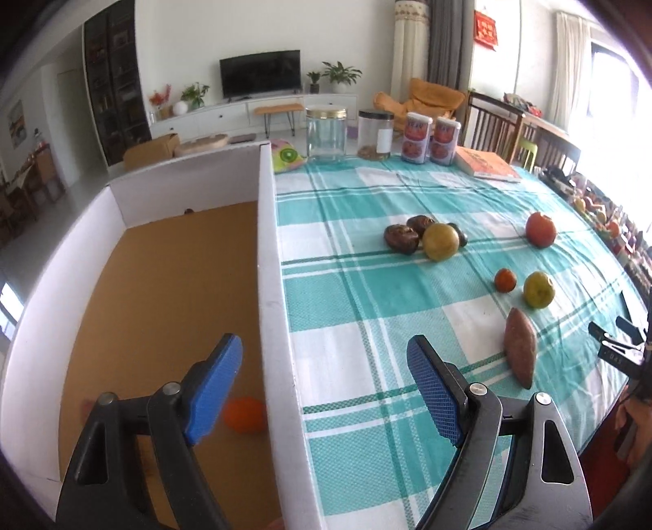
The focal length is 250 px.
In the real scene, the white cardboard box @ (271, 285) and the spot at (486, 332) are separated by 231 mm, point to point.
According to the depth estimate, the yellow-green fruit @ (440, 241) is 280 mm from the camera.
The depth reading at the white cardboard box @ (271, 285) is 147 mm.
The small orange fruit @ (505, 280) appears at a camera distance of 255 mm.
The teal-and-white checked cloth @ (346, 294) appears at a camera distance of 268 mm.
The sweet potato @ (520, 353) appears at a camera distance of 181 mm.
